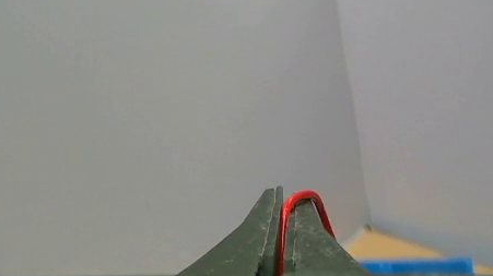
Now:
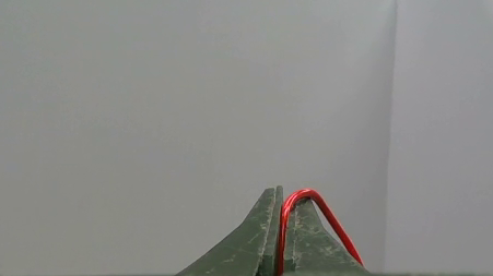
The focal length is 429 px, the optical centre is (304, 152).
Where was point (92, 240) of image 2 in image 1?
[33, 176]
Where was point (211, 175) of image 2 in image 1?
[147, 78]
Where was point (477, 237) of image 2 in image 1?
[446, 82]
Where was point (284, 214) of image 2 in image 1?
on the gripper
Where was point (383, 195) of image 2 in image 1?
[344, 65]
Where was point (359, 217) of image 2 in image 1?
[323, 93]
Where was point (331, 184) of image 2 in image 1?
[285, 64]
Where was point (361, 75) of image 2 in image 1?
out of view
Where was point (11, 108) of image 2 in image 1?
out of view
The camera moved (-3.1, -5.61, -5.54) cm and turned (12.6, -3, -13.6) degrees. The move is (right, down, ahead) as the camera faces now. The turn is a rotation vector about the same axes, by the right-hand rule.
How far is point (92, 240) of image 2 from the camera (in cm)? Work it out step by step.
Match in image 1: (33, 176)
Lens distortion: small
Corrected for the turn = (33, 176) rotated by (-12.6, 3, 13.6) degrees = (49, 208)
Parallax in x = 49 - 92 = -43 px
Pixels from centre = 49 - 304 = -255 px
Depth = (focal length * move right - pixels from centre * move ahead) / parallax = (429 * (-3.1) - (-255) * (-5.54)) / (-43) = (-1329.9 - 1412.7) / (-43) = -2742.6 / (-43) = 63.8 cm
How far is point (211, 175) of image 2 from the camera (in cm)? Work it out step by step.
Match in image 1: (147, 78)
Lens distortion: small
Corrected for the turn = (147, 78) rotated by (-12.6, 3, 13.6) degrees = (185, 142)
Parallax in y = 142 - 175 = -33 px
Pixels from centre = 142 - 152 = -10 px
Depth = (focal length * move down - pixels from centre * move ahead) / parallax = (429 * (-5.61) - (-10) * (-5.54)) / (-33) = (-2406.69 - 55.4) / (-33) = -2462.09 / (-33) = 74.6 cm
